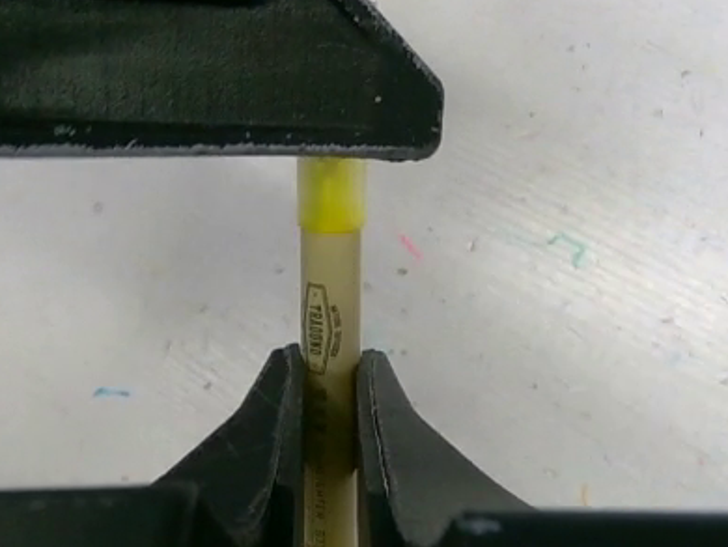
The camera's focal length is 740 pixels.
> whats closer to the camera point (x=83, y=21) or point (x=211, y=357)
point (x=83, y=21)
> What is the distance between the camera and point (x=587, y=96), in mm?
289
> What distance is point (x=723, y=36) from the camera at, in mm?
283
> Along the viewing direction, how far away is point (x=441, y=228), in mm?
294
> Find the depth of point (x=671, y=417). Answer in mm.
277
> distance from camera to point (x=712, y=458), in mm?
274
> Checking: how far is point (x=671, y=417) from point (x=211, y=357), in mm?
180
